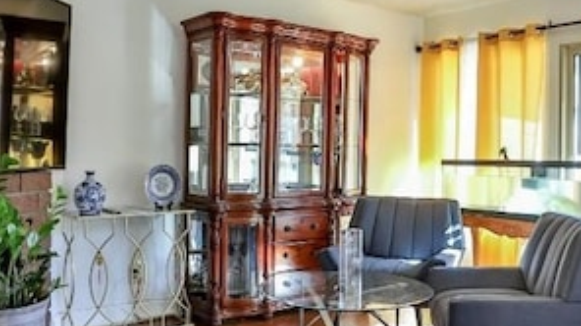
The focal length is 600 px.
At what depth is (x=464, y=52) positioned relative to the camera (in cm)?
512

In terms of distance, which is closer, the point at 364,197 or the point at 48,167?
the point at 48,167

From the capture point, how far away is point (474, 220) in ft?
14.7

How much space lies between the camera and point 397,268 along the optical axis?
149 inches

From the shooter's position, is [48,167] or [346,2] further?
[346,2]

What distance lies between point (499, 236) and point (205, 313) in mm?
2283

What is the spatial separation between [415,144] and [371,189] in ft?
2.01

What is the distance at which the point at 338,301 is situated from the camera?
2944mm

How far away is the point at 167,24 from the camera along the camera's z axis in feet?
13.7

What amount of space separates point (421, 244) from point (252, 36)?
181 centimetres

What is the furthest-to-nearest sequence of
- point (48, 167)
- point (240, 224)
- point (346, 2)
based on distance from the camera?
point (346, 2) > point (240, 224) > point (48, 167)

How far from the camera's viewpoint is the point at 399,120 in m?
5.41

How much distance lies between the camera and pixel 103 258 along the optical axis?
3894 millimetres

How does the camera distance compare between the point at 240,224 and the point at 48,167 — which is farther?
the point at 240,224

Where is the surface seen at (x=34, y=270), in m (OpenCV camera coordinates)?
(-1.28, 0.53, 3.07)

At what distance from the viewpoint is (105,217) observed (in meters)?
3.59

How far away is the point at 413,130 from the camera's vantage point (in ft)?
18.0

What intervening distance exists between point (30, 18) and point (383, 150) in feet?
10.2

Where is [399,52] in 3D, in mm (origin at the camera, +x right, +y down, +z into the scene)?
(987, -1001, 5413)

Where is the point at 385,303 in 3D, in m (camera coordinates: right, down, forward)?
(0.46, 0.67, 2.88)

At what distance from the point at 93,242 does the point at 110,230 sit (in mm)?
131

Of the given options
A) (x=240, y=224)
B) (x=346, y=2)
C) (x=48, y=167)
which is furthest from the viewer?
(x=346, y=2)

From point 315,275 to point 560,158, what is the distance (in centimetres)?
224
